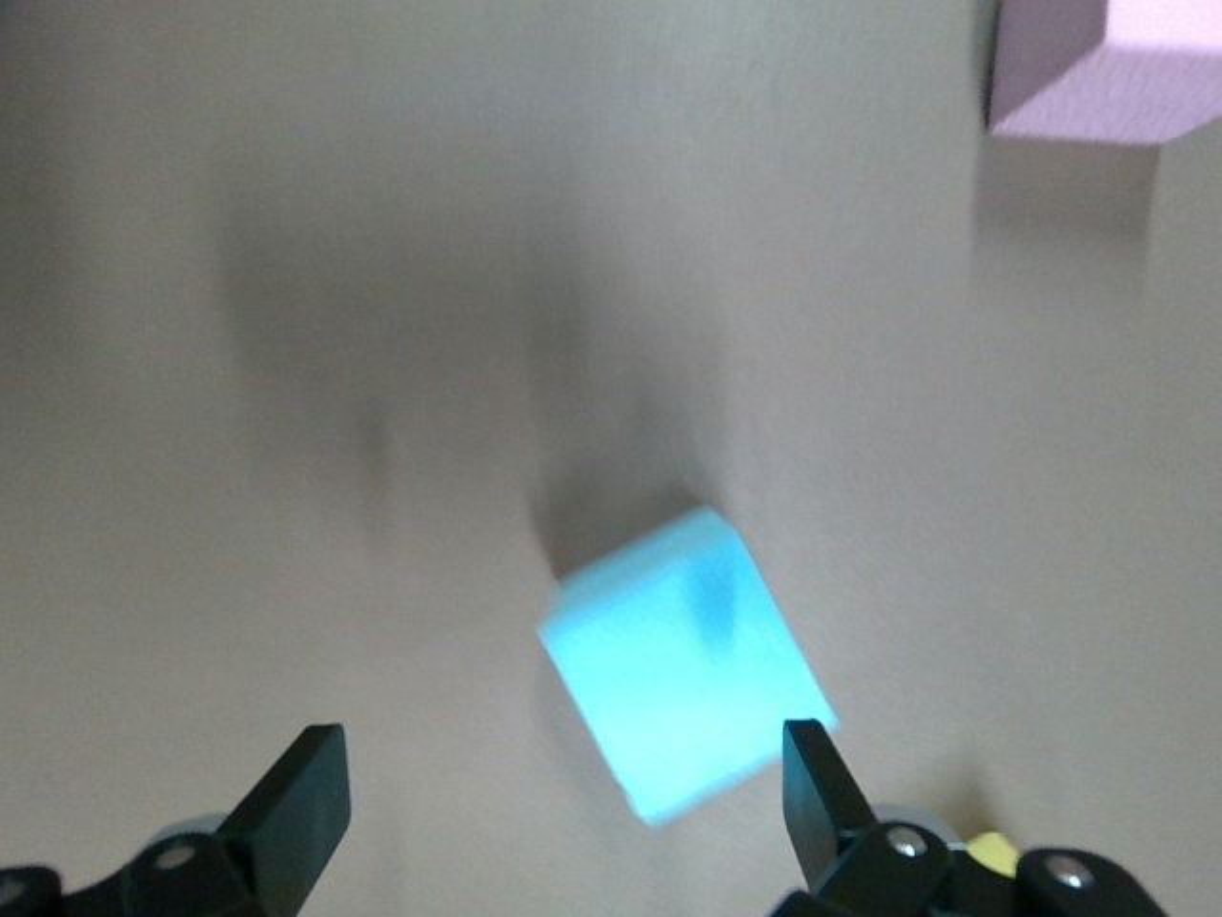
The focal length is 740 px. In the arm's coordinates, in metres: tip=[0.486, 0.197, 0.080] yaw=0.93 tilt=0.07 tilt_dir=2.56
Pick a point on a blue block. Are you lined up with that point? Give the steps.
Blue block: at (676, 658)
Going straight down, the gripper lands at: (572, 694)
Error right in the image ~ 0.026 m
Error up in the image ~ 0.008 m
Image right, in the arm's axes = (cos(yaw), sin(yaw)) = (cos(0.93), sin(0.93)) = (0.598, 0.802)
Image up, in the arm's axes = (-sin(yaw), cos(yaw)) = (-0.802, 0.598)
Move = error right * image right + error up * image up = 0.026 * (0.598, 0.802) + 0.008 * (-0.802, 0.598) = (0.009, 0.026) m
New position = tip + move = (0.486, 0.197) + (0.009, 0.026) = (0.495, 0.223) m
Length of the move = sqrt(0.009**2 + 0.026**2) = 0.028 m
Lined up (within 0.02 m)? 0.028 >= 0.02, so no
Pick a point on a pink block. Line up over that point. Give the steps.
Pink block: at (1104, 71)
Going straight down, the gripper lands at: (572, 694)
Error right in the image ~ 0.149 m
Error up in the image ~ 0.166 m
Image right, in the arm's axes = (cos(yaw), sin(yaw)) = (cos(0.93), sin(0.93)) = (0.598, 0.802)
Image up, in the arm's axes = (-sin(yaw), cos(yaw)) = (-0.802, 0.598)
Move = error right * image right + error up * image up = 0.149 * (0.598, 0.802) + 0.166 * (-0.802, 0.598) = (-0.044, 0.219) m
New position = tip + move = (0.486, 0.197) + (-0.044, 0.219) = (0.442, 0.416) m
Length of the move = sqrt((-0.044)**2 + 0.219**2) = 0.223 m
Lined up before moving (within 0.02 m)? 0.223 >= 0.02, so no
